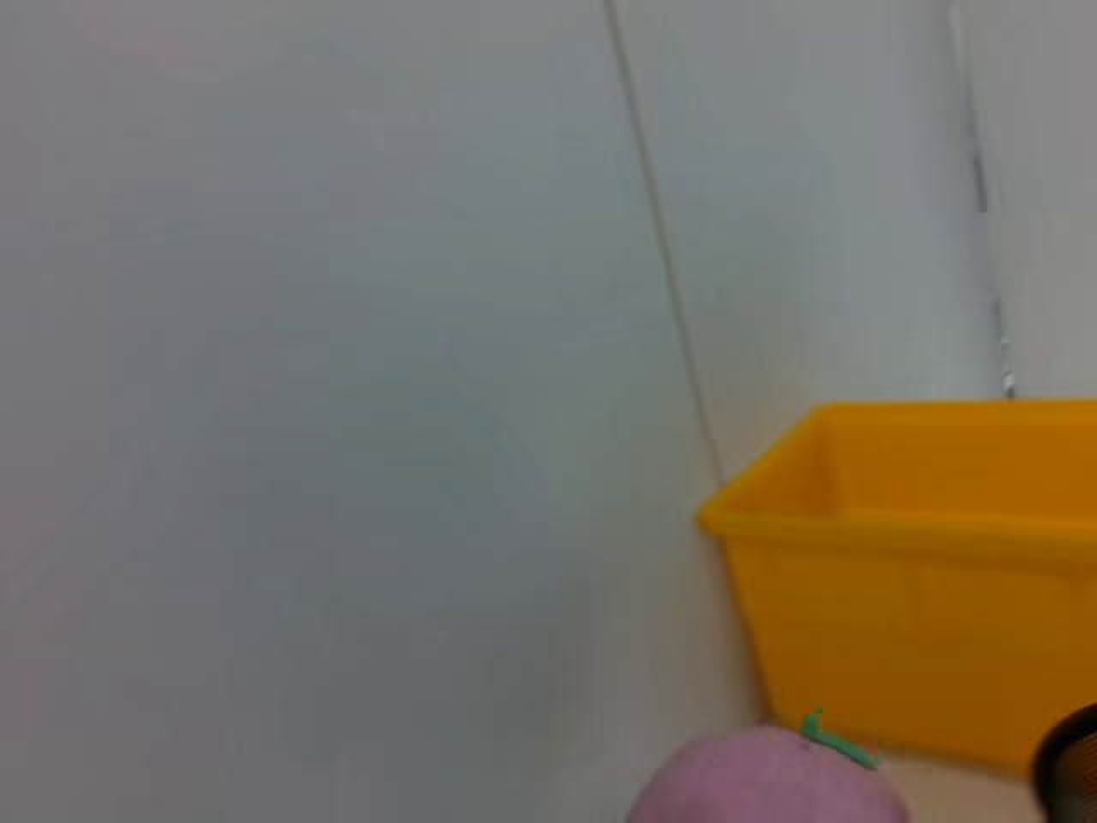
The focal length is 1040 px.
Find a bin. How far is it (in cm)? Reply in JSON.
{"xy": [912, 540], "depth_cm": 41.1}
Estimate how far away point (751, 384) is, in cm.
51.5
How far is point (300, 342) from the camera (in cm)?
30.8
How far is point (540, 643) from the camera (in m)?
0.389
